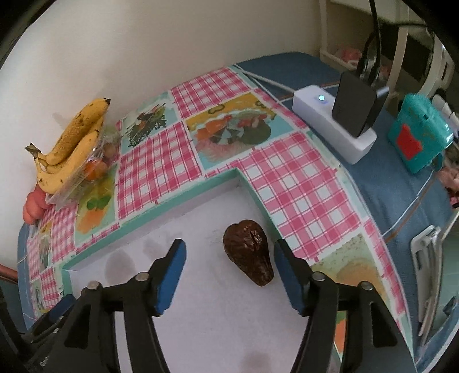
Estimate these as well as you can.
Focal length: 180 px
Operator: Which vertical edge of the frame is not the closest one to the white power strip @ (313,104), right or left?
Robot: Left
Operator: To drag the white power strip toward the centre of the photo, which way should it be pulled, left or right?
Robot: Left
